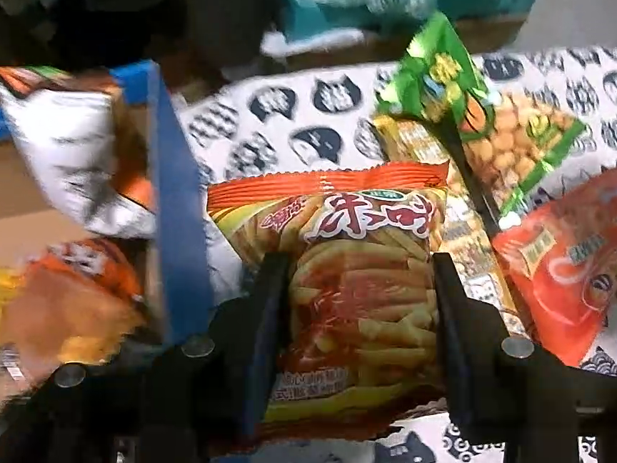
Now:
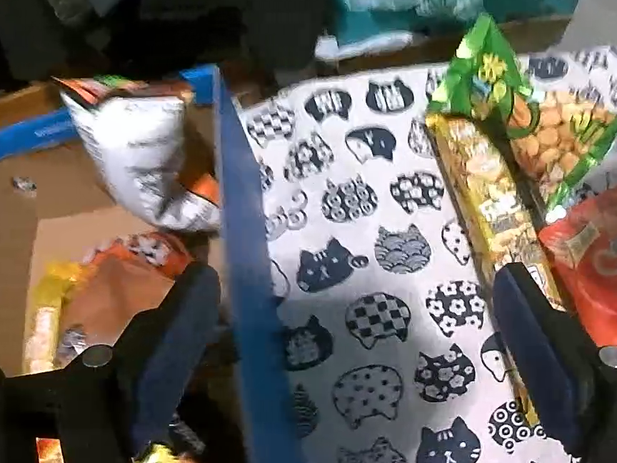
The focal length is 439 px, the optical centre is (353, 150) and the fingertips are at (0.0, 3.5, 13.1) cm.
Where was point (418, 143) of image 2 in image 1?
[365, 145]
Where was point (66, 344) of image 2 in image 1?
out of view
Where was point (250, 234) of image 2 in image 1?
[188, 240]
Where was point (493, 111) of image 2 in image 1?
[445, 113]
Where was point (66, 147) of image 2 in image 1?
[2, 145]
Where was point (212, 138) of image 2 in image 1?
[147, 140]
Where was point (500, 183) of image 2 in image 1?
[452, 188]
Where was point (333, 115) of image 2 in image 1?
[277, 114]
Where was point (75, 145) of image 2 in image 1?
[9, 143]
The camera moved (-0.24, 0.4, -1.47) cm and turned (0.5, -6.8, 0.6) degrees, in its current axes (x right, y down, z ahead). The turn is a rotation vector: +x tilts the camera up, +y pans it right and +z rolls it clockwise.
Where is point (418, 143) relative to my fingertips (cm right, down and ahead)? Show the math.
Same point in image 1: (365, 145)
Lens distortion: small
Corrected for the turn = (365, 145) rotated by (-0.5, 6.8, -0.6) degrees = (418, 148)
Disparity in y = 148 − 143 = 5 px, too small to triangulate
Depth by eye ≈ 33.9 cm
Right of the camera = (x − centre x) × depth ÷ focal length = (418 − 353) × 33.9 ÷ 439 = 5.0 cm
Down from the camera = (y − centre y) × depth ÷ focal length = (143 − 150) × 33.9 ÷ 439 = -0.5 cm
From the fingertips = (right, down, depth) − fingertips = (5.0, -0.5, 33.9) − (0.0, 3.5, 13.1) = (5.0, -4.0, 20.8) cm
Is that point where the fingertips would close? no
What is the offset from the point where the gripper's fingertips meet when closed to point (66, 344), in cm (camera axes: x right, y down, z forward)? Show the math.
Same point in image 1: out of view, so can't triangulate
Depth by eye ≈ 14.9 cm
Right of the camera ≈ -12.7 cm
Down from the camera ≈ 8.5 cm
From the fingertips = (right, down, depth) − fingertips = (-12.7, 8.5, 14.9) − (0.0, 3.5, 13.1) = (-12.7, 5.0, 1.8) cm
Is that point where the fingertips would close? no
